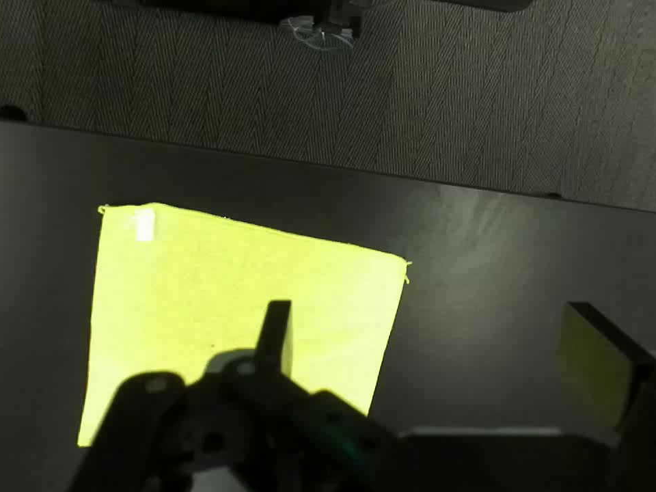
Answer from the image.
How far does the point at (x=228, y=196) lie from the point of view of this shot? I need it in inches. 22.6 inches
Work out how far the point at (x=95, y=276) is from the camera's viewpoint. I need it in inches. 22.6 inches
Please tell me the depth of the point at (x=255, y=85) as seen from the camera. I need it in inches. 48.6 inches
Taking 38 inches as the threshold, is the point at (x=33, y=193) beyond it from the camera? no
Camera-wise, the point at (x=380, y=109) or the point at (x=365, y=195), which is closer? the point at (x=365, y=195)
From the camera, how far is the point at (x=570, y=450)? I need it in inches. 3.6 inches
